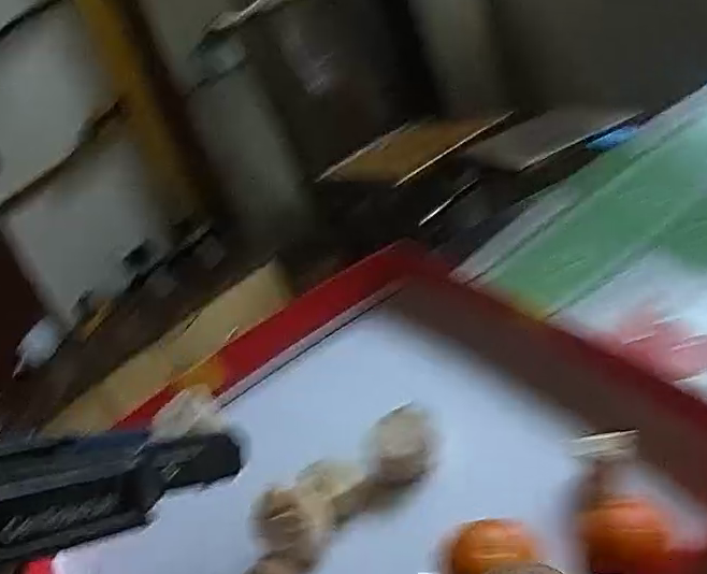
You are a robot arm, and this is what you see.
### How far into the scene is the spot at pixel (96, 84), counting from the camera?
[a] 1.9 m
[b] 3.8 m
a

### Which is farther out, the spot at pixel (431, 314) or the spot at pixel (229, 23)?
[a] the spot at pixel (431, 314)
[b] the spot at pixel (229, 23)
b

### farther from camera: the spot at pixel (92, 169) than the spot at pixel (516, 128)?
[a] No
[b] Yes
b

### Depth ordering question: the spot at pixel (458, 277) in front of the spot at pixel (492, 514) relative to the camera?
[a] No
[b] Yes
a

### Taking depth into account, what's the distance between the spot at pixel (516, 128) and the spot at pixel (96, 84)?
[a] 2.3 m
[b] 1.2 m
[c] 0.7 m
b

